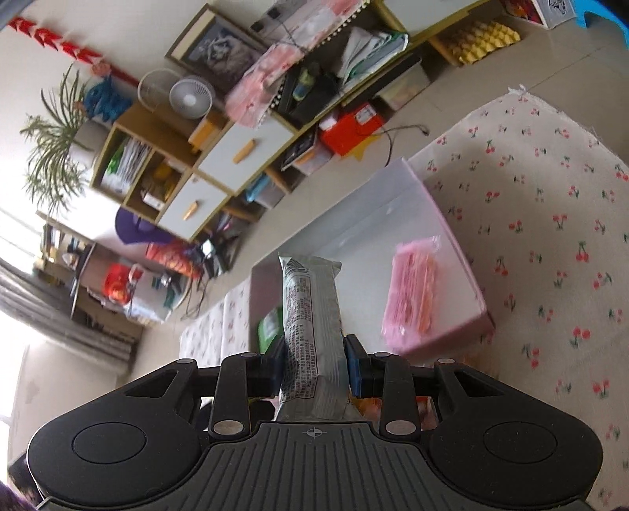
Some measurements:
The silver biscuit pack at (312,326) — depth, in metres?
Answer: 0.125 m
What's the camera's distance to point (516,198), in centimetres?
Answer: 21.6 cm
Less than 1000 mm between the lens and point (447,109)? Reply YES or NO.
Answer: YES
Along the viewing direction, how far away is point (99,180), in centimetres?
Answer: 101.5 cm
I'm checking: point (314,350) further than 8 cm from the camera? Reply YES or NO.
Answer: YES
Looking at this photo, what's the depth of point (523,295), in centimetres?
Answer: 18.6 cm
